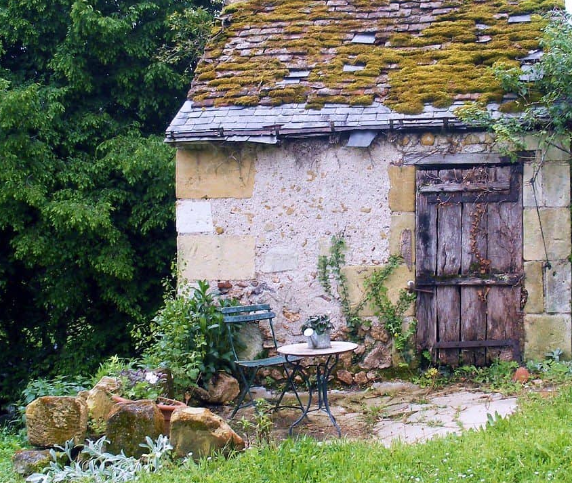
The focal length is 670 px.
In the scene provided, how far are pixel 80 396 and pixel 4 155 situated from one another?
17.9 feet

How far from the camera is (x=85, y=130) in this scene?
1030 centimetres

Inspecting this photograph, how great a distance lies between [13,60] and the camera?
10.9 m

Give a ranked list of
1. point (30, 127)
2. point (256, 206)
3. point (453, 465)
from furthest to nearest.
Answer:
point (30, 127) > point (256, 206) > point (453, 465)

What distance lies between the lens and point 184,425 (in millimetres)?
4446

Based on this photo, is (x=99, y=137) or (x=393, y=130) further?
(x=99, y=137)

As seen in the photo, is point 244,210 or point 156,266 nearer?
point 244,210

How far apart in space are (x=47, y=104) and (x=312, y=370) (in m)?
5.88

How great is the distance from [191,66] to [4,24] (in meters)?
2.89

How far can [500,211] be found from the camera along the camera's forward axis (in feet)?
21.8

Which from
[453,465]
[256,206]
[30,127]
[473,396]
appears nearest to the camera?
[453,465]

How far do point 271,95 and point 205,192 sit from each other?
50.1 inches

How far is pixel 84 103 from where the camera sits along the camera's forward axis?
10.6 m

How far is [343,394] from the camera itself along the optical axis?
6591 mm

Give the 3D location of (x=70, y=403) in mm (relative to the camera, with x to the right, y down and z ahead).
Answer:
(-1475, 1108, 4602)

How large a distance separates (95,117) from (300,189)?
185 inches

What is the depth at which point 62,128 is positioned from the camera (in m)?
10.1

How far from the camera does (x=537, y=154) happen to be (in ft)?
21.6

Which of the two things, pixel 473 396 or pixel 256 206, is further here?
pixel 256 206

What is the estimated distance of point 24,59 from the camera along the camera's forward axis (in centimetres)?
1089

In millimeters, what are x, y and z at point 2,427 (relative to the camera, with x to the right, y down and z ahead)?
(-3594, 2363, 8536)

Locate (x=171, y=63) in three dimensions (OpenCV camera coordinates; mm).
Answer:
(-1819, -2838, 10812)

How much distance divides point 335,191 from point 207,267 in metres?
1.55
